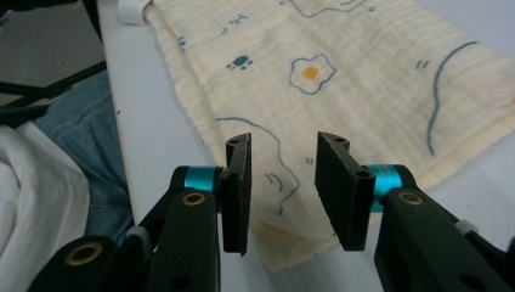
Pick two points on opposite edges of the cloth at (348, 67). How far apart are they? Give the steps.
Real span ~ 16.0 cm
Endpoints: (206, 143), (440, 19)
Apparent span = sqrt((440 - 206)**2 + (143 - 19)**2) = 265 px
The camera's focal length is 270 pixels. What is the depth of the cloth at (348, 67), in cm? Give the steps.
Depth = focal length * real span / apparent span = 270 * 16.0 / 265 = 16.3 cm
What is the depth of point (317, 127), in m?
0.141
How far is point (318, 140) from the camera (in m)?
0.100
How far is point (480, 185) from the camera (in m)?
0.108
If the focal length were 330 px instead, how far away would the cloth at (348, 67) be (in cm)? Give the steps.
Depth = focal length * real span / apparent span = 330 * 16.0 / 265 = 19.9 cm
